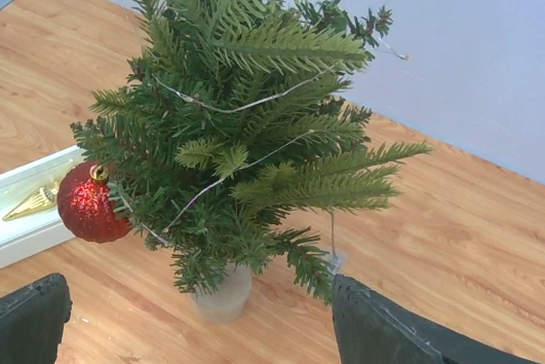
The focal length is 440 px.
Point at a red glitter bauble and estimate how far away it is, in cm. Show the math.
Position in the image: (84, 206)
Opposite edges: (72, 169), (104, 242)
Apparent span = sqrt((104 - 72)^2 + (242 - 169)^2) = 80 px
Real span ≈ 5.3 cm
Distance = focal length * real span / apparent span = 440 * 5.3 / 80 = 29.1 cm
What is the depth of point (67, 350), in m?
0.510
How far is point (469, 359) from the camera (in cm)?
7.6
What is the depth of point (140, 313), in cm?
53.0
